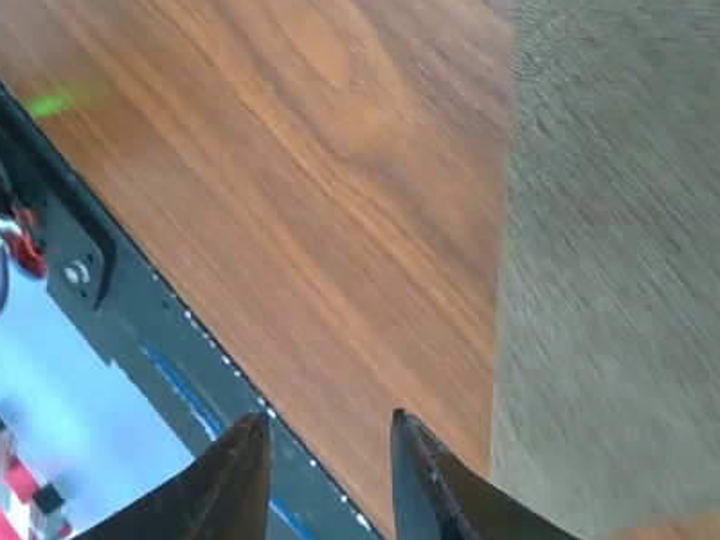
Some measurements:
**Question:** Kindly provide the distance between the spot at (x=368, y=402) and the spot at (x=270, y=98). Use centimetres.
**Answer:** 12.3 centimetres

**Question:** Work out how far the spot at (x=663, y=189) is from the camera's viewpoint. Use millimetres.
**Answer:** 164 millimetres

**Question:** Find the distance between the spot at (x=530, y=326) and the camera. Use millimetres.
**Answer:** 209 millimetres

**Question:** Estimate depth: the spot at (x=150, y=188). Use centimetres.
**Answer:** 32.1 centimetres

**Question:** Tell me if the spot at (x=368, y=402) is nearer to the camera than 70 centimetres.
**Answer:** yes

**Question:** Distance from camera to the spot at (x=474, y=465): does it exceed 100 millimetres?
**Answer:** yes

